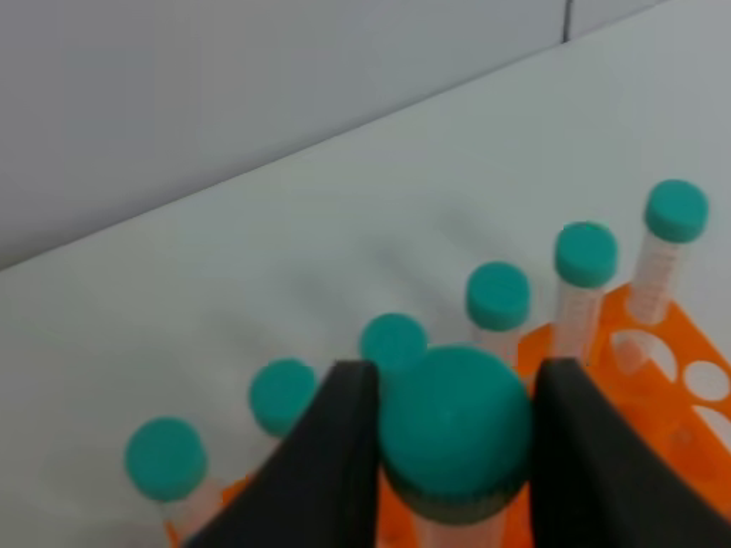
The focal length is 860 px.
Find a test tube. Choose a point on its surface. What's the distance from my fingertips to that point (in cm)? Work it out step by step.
Where the fingertips would meet: pixel (458, 421), depth ≈ 12.4 cm
Test tube: pixel (498, 293), depth ≈ 26.1 cm
Forward = object depth - fingertip depth = 26.1 - 12.4 = 13.7 cm
Right of the fingertips ≈ 1.6 cm
Down from the fingertips ≈ -0.6 cm
Straight-line distance = √(forward² + right² + down²) = √(13.7² + 1.6² + (-0.6)²) = 13.8 cm
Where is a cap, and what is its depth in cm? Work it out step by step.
Pixel: (163, 455)
Edge pixels: (143, 425), (189, 494)
Apparent size = √((189 - 143)² + (494 - 425)²) = 83 px
Real size ≈ 2.2 cm
Distance from the camera = focal length · real size / apparent size = 860 · 2.2 / 83 = 22.8 cm
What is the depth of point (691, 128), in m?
0.486
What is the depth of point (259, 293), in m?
0.402
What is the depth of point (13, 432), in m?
0.352
